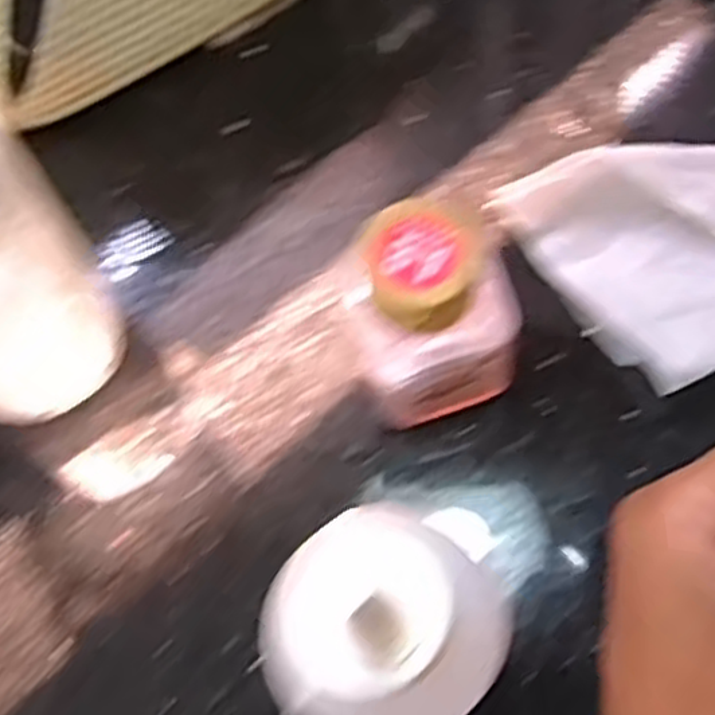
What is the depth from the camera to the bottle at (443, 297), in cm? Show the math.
Opposite edges: (392, 204), (467, 408)
Actual span parallel to the image plane ≈ 5.9 cm
Apparent span = √((467 − 392)² + (408 − 204)²) = 217 px
Focal length ≈ 910 px
Distance = focal length × actual span / apparent span = 910 × 5.9 / 217 = 24.7 cm
